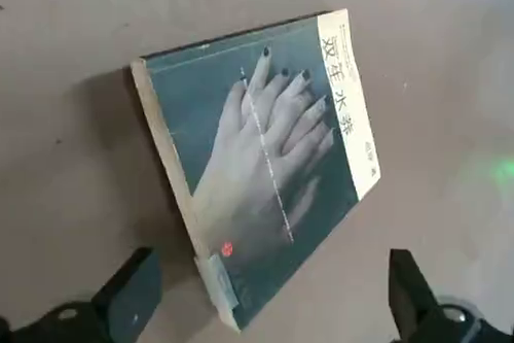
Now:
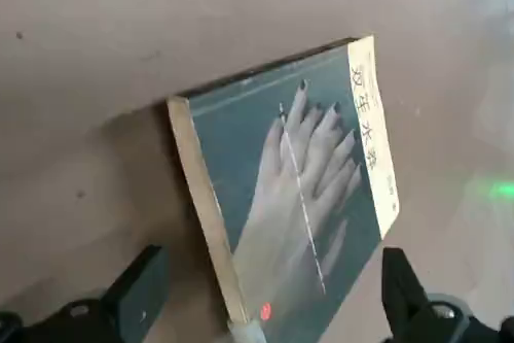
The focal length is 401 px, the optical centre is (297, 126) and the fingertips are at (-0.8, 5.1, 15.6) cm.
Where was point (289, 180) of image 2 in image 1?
[252, 137]
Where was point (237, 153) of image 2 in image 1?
[196, 108]
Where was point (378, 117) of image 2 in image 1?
[355, 86]
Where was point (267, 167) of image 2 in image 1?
[228, 123]
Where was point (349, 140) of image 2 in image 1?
[319, 105]
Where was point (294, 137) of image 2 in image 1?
[257, 99]
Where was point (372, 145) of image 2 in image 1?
[347, 112]
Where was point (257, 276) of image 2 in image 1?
[217, 217]
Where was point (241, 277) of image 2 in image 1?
[199, 216]
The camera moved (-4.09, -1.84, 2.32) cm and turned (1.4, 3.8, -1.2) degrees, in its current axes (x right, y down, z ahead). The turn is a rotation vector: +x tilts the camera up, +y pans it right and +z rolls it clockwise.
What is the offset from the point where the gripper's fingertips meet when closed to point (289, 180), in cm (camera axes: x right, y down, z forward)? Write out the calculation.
Match in image 1: (252, 137)
Lens distortion: small
Corrected for the turn = (252, 137) rotated by (-1.4, -3.8, 1.2) degrees = (224, 146)
Parallax in x = 224 - 289 = -65 px
Pixels from centre = 224 - 297 = -73 px
Depth = (focal length * move right - pixels from centre * move ahead) / parallax = (401 * (-4.09) - (-73) * 2.32) / (-65) = (-1640.09 - (-169.36)) / (-65) = -1470.73 / (-65) = 22.6 cm
Right of the camera = (x - centre x) * depth / focal length = (289 - 297) * 22.6 / 401 = -0.5 cm
Down from the camera = (y - centre y) * depth / focal length = (180 - 126) * 22.6 / 401 = 3.0 cm
From the fingertips = (right, down, depth) - fingertips = (-0.5, 3.0, 22.6) - (-0.8, 5.1, 15.6) = (0.3, -2.1, 7.0) cm
If I closed now, would that point be between the fingertips? no
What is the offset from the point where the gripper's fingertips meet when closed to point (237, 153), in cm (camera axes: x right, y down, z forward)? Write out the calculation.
Match in image 1: (196, 108)
Lens distortion: small
Corrected for the turn = (196, 108) rotated by (-1.4, -3.8, 1.2) degrees = (168, 115)
Parallax in x = 168 - 237 = -69 px
Pixels from centre = 168 - 297 = -129 px
Depth = (focal length * move right - pixels from centre * move ahead) / parallax = (401 * (-4.09) - (-129) * 2.32) / (-69) = (-1640.09 - (-299.28)) / (-69) = -1340.81 / (-69) = 19.4 cm
Right of the camera = (x - centre x) * depth / focal length = (237 - 297) * 19.4 / 401 = -2.9 cm
Down from the camera = (y - centre y) * depth / focal length = (153 - 126) * 19.4 / 401 = 1.3 cm
From the fingertips = (right, down, depth) - fingertips = (-2.9, 1.3, 19.4) - (-0.8, 5.1, 15.6) = (-2.1, -3.8, 3.8) cm
If I closed now, would that point be between the fingertips? no
